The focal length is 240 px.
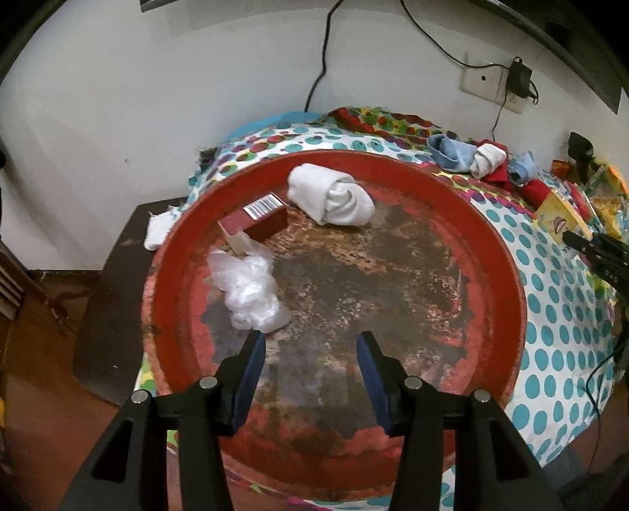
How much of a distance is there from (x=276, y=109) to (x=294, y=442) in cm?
47.8

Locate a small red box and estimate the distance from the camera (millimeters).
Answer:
[258,218], 214 millimeters

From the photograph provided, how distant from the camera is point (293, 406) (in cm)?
15.0

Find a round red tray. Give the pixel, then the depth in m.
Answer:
[507, 283], 0.166 m

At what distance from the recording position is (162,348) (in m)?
0.14

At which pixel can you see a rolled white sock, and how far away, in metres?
[330, 195], 0.215 metres

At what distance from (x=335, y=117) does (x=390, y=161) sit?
7.22 inches

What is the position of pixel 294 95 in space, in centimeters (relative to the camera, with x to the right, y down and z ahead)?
(-2.7, -31.1, 34.5)

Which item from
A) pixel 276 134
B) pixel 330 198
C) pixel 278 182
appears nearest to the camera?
pixel 330 198

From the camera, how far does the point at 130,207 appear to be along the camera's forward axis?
0.56 metres

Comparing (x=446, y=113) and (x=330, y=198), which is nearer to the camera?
(x=330, y=198)

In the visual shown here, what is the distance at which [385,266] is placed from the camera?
0.21m

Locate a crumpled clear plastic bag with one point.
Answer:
(248, 291)

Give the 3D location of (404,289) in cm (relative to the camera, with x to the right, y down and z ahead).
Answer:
(8.3, 1.6, 20.0)

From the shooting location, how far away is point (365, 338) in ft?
0.35

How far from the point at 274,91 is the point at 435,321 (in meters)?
0.43

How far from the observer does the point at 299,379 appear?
6.38 inches

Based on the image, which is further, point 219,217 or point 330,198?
point 219,217

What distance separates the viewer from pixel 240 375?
8.2 cm

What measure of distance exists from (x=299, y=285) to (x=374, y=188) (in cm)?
16.3

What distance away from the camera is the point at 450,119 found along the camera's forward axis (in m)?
0.34
